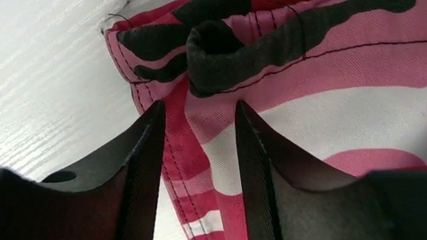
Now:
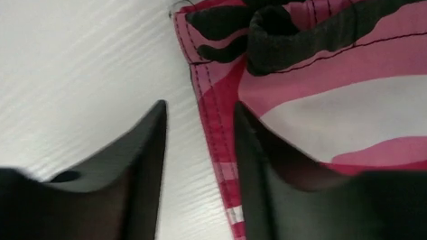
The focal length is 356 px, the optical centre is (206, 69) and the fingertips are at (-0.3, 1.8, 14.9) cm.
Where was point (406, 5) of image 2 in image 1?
[357, 14]
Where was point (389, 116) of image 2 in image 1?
[343, 129]
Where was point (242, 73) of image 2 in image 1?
[186, 91]
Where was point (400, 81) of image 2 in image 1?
[355, 93]
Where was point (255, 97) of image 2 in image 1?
[200, 117]
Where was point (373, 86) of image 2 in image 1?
[326, 99]
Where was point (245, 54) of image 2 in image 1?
[186, 73]
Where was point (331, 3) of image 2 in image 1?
[275, 15]
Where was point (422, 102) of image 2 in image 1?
[376, 115]
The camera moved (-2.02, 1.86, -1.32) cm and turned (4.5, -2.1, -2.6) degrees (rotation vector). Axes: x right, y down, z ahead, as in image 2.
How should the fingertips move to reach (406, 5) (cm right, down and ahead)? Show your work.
Same point in image 1: (357, 14)
Lens distortion: small
Corrected for the turn = (357, 14) rotated by (-4.5, 2.1, 2.6) degrees = (373, 49)
Parallax in y = 49 − 5 = 44 px
Pixels from centre = 49 − 69 = -20 px
Depth = (focal length × move down − pixels from centre × move ahead) ÷ parallax = (356 × 1.86 − (-20) × (-1.32)) ÷ 44 = (662.16 − 26.4) ÷ 44 = 635.76 ÷ 44 = 14.4 cm
Right of the camera = (x − centre x) × depth ÷ focal length = (406 − 206) × 14.4 ÷ 356 = 8.1 cm
Down from the camera = (y − centre y) × depth ÷ focal length = (5 − 69) × 14.4 ÷ 356 = -2.6 cm
Offset = (right, down, depth) − fingertips = (8.1, -2.6, 14.4) − (-0.3, 1.8, 14.9) = (8.4, -4.4, -0.5) cm
Between the fingers? no
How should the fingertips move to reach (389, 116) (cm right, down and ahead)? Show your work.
Same point in image 1: (343, 129)
Lens distortion: small
Corrected for the turn = (343, 129) rotated by (-4.5, 2.1, 2.6) degrees = (357, 166)
Parallax in y = 166 − 116 = 50 px
Pixels from centre = 166 − 69 = 97 px
Depth = (focal length × move down − pixels from centre × move ahead) ÷ parallax = (356 × 1.86 − 97 × (-1.32)) ÷ 50 = (662.16 − (-128.04)) ÷ 50 = 790.2 ÷ 50 = 15.8 cm
Right of the camera = (x − centre x) × depth ÷ focal length = (389 − 206) × 15.8 ÷ 356 = 8.1 cm
Down from the camera = (y − centre y) × depth ÷ focal length = (116 − 69) × 15.8 ÷ 356 = 2.1 cm
Offset = (right, down, depth) − fingertips = (8.1, 2.1, 15.8) − (-0.3, 1.8, 14.9) = (8.4, 0.3, 0.9) cm
Between the fingers? no
